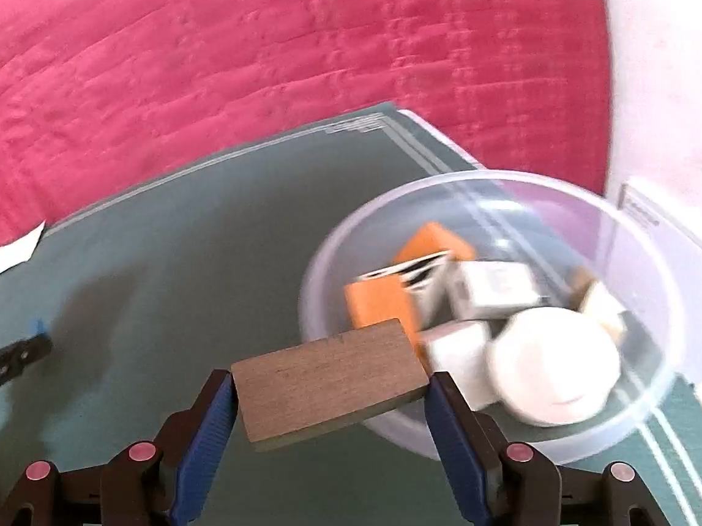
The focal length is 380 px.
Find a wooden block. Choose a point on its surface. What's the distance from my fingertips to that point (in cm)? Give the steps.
Where the fingertips would meet: pixel (332, 383), depth ≈ 12.9 cm
Wooden block: pixel (309, 389), depth ≈ 11.4 cm
Ahead = object depth − fingertip depth = 11.4 − 12.9 = -1.5 cm
Right of the fingertips ≈ -0.7 cm
Down from the fingertips ≈ -0.2 cm
Distance = √(ahead² + right² + down²) = √((-1.5)² + (-0.7)² + (-0.2)²) = 1.7 cm
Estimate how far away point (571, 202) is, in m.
0.235
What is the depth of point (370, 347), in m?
0.123
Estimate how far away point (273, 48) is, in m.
0.473
